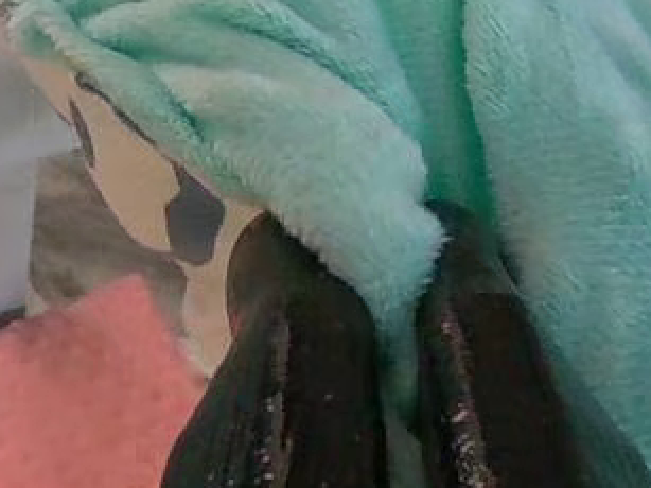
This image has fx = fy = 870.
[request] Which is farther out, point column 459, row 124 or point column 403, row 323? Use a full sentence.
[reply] When point column 459, row 124 and point column 403, row 323 are compared by camera distance, the farther is point column 459, row 124.
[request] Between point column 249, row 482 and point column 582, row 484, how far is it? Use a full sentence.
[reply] From point column 582, row 484 to point column 249, row 482 it is 0.024 m.
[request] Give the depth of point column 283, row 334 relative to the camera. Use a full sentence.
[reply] The z-distance from the camera to point column 283, row 334 is 0.073 m.
